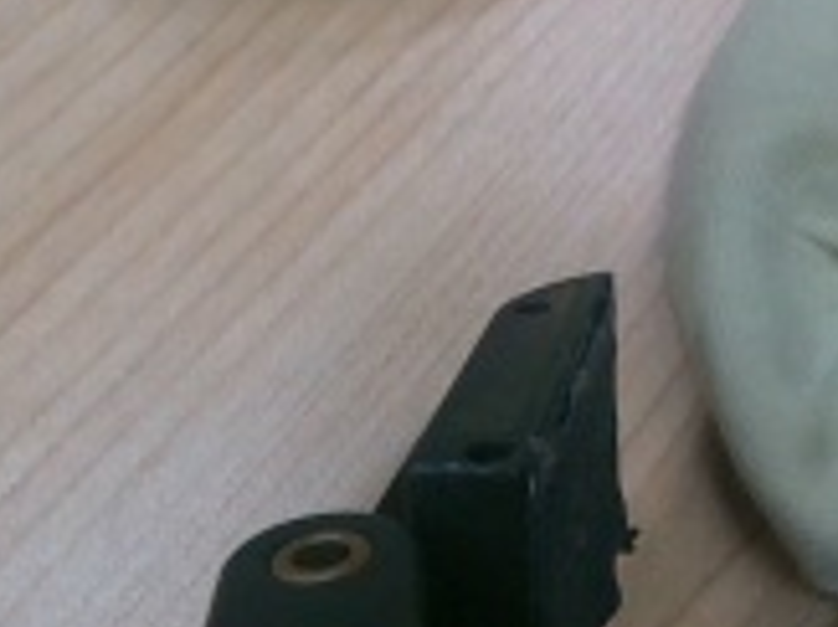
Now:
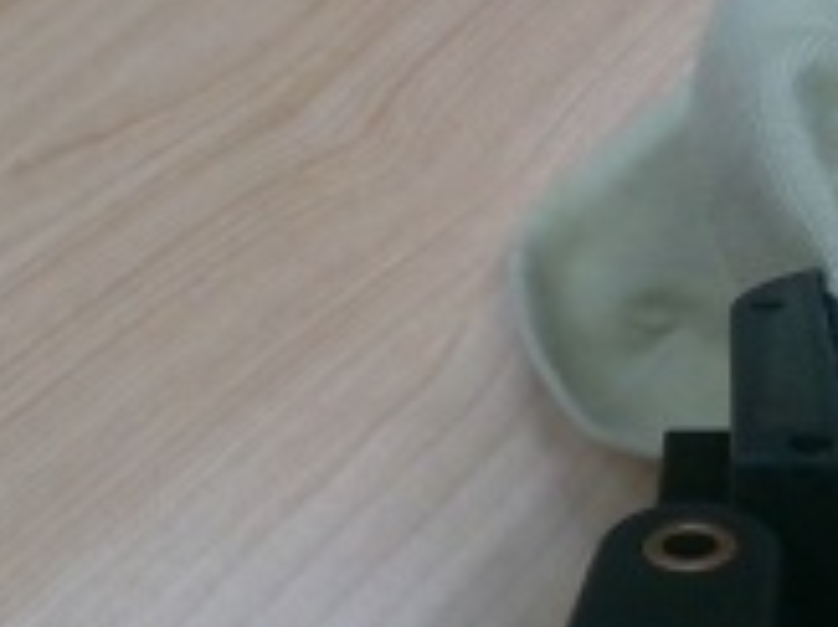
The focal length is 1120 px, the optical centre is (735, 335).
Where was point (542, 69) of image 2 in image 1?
out of view
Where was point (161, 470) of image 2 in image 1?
out of view
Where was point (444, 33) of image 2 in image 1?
out of view
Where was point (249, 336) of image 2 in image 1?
out of view
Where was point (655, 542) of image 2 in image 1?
on the gripper
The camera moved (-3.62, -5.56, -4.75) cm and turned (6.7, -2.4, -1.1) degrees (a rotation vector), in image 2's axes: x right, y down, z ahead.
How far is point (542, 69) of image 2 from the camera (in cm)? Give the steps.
In image 1: out of view, so can't triangulate
Depth: about 23.8 cm
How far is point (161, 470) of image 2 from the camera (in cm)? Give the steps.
In image 1: out of view, so can't triangulate
Depth: about 19.5 cm
